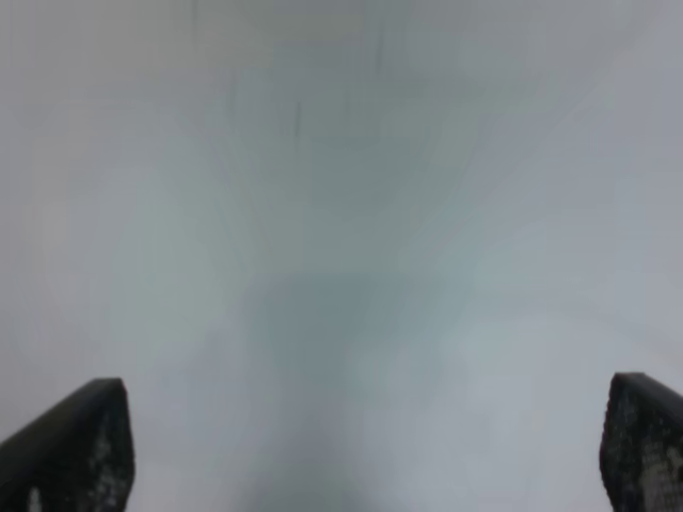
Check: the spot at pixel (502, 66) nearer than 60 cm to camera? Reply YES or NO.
YES.
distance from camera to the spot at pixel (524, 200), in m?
0.295 m.
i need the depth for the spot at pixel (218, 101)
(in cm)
28.0 cm.
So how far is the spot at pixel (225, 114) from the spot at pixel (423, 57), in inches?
3.5 in.
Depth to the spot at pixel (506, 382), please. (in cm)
32.2 cm.
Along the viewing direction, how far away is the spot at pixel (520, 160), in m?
0.290 m.
